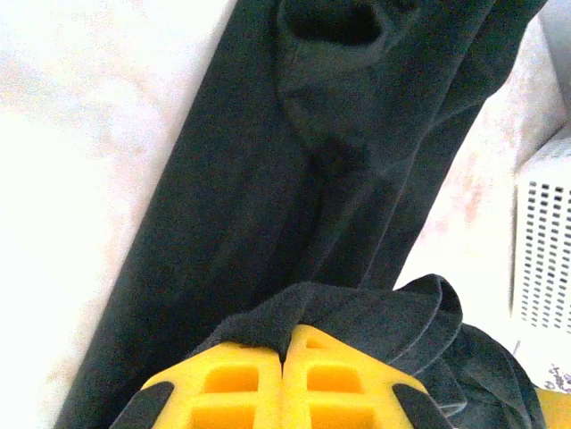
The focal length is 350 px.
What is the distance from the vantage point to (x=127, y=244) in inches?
6.12

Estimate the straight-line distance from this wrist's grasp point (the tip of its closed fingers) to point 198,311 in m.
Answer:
0.098

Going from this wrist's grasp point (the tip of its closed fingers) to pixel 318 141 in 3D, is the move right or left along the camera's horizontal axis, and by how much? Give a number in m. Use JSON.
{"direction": "right", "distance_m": 0.022}

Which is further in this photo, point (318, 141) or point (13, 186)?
point (318, 141)

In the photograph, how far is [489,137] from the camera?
355 mm

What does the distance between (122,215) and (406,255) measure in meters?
0.219

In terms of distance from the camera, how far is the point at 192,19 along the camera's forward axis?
153 mm

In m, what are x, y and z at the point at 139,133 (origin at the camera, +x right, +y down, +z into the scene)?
(-0.060, -0.036, 0.150)

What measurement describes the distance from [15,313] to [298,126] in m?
0.157

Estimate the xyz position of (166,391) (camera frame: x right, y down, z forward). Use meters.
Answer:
(-0.020, 0.031, 0.062)

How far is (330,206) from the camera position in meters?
0.217

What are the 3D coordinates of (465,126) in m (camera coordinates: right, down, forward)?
(0.156, -0.076, 0.293)

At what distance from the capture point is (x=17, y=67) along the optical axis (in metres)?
0.121

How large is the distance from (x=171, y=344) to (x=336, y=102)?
0.523 feet

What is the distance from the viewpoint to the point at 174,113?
0.514 ft

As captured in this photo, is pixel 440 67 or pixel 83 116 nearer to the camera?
pixel 83 116

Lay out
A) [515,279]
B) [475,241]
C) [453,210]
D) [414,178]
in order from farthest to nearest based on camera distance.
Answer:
1. [515,279]
2. [475,241]
3. [453,210]
4. [414,178]

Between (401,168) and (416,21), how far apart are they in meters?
0.099

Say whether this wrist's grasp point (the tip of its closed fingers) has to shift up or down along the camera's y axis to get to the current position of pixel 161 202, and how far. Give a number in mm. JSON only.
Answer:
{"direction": "up", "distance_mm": 41}

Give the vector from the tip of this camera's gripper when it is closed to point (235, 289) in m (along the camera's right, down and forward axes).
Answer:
(-0.025, 0.005, 0.099)

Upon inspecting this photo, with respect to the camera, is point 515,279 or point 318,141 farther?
point 515,279

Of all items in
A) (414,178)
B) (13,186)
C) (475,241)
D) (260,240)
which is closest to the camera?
(13,186)

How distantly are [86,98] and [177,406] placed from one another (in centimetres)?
12.4

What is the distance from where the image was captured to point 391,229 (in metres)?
0.268

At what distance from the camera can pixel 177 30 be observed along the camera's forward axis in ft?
0.494

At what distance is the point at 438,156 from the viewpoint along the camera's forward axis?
28.3 cm

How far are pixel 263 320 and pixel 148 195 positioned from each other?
9.4 centimetres
